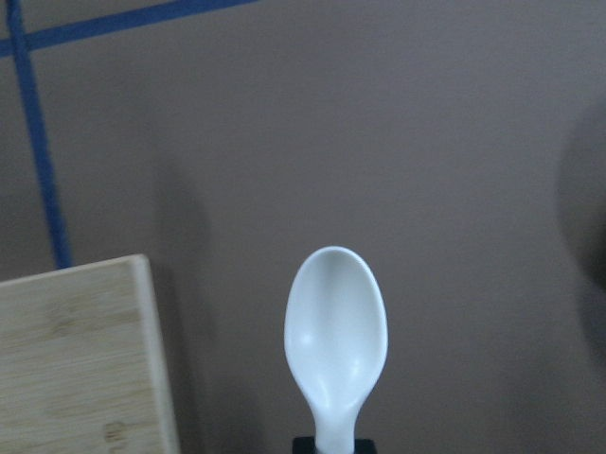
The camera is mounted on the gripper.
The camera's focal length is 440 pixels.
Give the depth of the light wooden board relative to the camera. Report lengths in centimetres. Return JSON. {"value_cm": 23.4}
